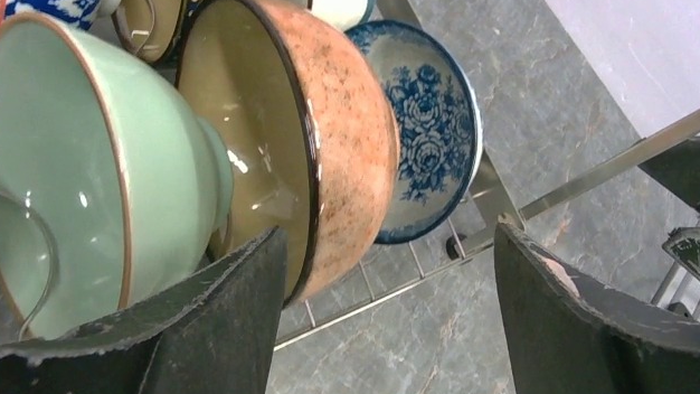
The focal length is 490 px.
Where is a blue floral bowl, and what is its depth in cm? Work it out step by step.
Pixel: (422, 128)
Edges: (406, 24), (435, 227)
Apparent size = sqrt((435 - 406)**2 + (227 - 24)**2) = 205 px
Actual size ~ 11.0 cm
Depth = focal length * actual size / apparent size = 490 * 11.0 / 205 = 26.3 cm
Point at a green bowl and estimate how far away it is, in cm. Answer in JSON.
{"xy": [79, 151], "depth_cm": 19.3}
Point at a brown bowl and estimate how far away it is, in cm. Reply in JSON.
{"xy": [344, 140], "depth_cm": 15.7}
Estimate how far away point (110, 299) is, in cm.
18.5
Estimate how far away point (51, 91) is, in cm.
17.9
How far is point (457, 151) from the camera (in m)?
0.253
